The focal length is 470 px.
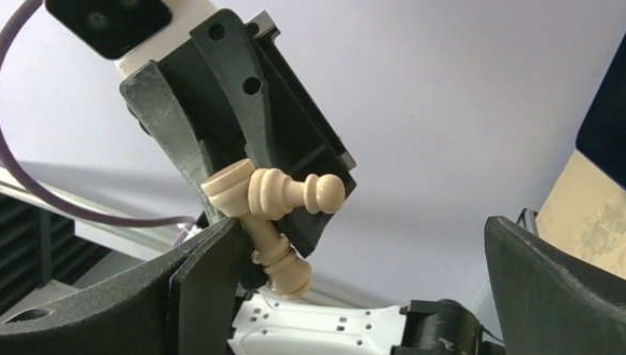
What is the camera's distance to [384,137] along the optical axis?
0.69 metres

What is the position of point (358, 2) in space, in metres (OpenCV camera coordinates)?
(0.061, -0.230, 0.612)

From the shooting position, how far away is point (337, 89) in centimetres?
67.5

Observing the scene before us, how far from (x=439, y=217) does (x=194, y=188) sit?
593mm

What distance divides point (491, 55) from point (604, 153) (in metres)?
0.22

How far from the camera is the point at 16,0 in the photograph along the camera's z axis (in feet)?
2.54

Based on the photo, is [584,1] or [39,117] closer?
[584,1]

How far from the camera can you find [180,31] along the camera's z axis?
0.24 metres

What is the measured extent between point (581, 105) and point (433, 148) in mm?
207

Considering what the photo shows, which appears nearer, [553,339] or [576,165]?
[553,339]

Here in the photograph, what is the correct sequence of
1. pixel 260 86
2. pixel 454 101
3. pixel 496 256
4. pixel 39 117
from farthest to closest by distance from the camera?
pixel 39 117 > pixel 454 101 > pixel 260 86 > pixel 496 256

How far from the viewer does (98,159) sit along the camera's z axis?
2.905ft

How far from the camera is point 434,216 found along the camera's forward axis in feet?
2.39

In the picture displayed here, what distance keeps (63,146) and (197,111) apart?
30.77 inches

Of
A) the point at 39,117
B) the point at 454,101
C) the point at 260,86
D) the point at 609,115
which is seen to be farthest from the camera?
the point at 39,117

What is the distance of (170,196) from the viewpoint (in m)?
0.88

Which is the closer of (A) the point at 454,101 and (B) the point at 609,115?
(B) the point at 609,115

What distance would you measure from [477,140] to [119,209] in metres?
0.67

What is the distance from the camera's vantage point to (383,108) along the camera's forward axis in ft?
2.20

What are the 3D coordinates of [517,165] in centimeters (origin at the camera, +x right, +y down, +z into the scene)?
(29.8, -1.7, 65.0)

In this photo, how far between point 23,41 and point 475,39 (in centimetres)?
71.5

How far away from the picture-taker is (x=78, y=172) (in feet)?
3.00

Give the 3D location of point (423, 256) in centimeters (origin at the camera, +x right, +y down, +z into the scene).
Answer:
(18.7, 13.2, 76.9)
